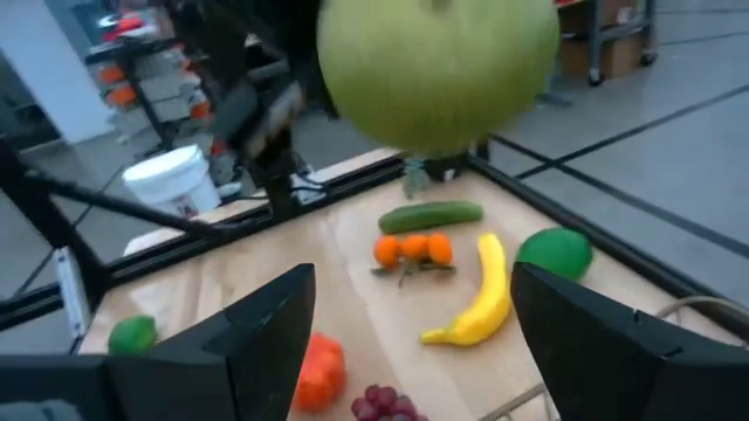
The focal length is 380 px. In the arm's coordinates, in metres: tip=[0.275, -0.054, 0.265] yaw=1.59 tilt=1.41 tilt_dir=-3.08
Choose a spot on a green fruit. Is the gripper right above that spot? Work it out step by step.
Green fruit: at (555, 249)
Where the gripper would land: below the picture
Offset right in the picture ≈ 0.136 m
Offset up in the picture ≈ 0.253 m
Picture right, in the arm's axes = (cos(yaw), sin(yaw)) = (cos(1.59), sin(1.59)) = (-0.019, 1.000)
Picture up, in the arm's axes = (-sin(yaw), cos(yaw)) = (-1.000, -0.019)
Move = offset right * picture right + offset up * picture up = 0.136 * (-0.019, 1.000) + 0.253 * (-1.000, -0.019) = (-0.256, 0.131) m
Goal = tip + move = (0.275, -0.054) + (-0.256, 0.131) = (0.019, 0.077) m
Distance to move = sqrt((-0.256)^2 + 0.131^2) = 0.288 m
Lined up (within 0.02 m)? 0.288 >= 0.02, so no
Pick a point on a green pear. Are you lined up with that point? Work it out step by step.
Green pear: at (435, 64)
Where the gripper would land: below the picture
Offset right in the picture ≈ 0.021 m
Offset up in the picture ≈ 0.038 m
Picture right, in the arm's axes = (cos(yaw), sin(yaw)) = (cos(1.59), sin(1.59)) = (-0.019, 1.000)
Picture up, in the arm's axes = (-sin(yaw), cos(yaw)) = (-1.000, -0.019)
Move = offset right * picture right + offset up * picture up = 0.021 * (-0.019, 1.000) + 0.038 * (-1.000, -0.019) = (-0.038, 0.020) m
Goal = tip + move = (0.275, -0.054) + (-0.038, 0.020) = (0.237, -0.034) m
Distance to move = sqrt((-0.038)^2 + 0.020^2) = 0.043 m
Lined up (within 0.02 m)? 0.043 >= 0.02, so no
